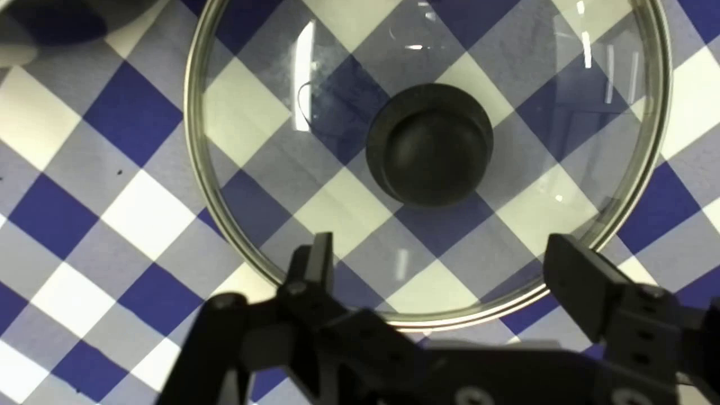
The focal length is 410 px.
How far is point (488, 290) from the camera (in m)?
0.26
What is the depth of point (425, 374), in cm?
7.9
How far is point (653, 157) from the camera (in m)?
0.22
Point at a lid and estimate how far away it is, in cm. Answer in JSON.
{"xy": [436, 128], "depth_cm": 18.5}
